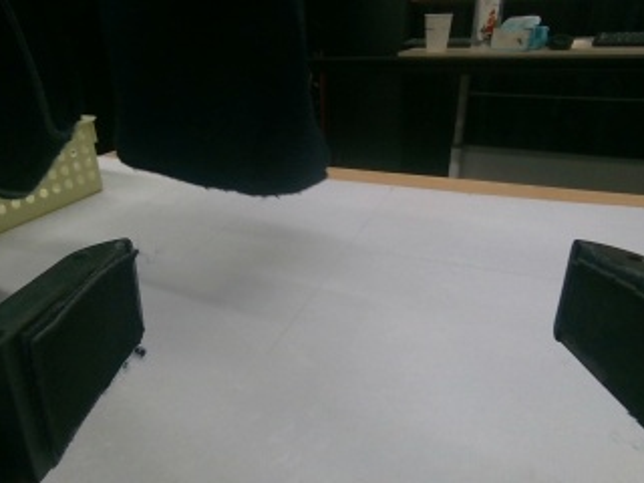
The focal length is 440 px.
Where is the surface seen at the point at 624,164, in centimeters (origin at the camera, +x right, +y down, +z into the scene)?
(100.8, -25.8, 147.3)

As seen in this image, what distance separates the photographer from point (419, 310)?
0.282 m

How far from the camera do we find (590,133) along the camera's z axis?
4.937 ft

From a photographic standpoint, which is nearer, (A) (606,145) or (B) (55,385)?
(B) (55,385)

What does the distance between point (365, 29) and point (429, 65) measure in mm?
340

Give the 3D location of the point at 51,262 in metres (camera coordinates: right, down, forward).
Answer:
(-0.224, 0.018, 0.355)

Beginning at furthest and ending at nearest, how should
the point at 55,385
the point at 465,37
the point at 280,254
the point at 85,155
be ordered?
the point at 465,37
the point at 85,155
the point at 280,254
the point at 55,385

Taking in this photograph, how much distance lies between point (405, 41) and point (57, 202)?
4.087 ft

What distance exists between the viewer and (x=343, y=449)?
193 mm

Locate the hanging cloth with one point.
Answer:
(208, 99)

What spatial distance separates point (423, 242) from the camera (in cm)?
36.5

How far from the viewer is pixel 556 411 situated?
21.0cm

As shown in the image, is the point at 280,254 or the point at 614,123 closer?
the point at 280,254

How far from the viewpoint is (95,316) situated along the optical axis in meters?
0.070

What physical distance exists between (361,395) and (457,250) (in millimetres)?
173

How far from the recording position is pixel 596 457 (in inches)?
7.38

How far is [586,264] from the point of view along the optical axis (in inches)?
3.45

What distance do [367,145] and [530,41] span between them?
29.75 inches
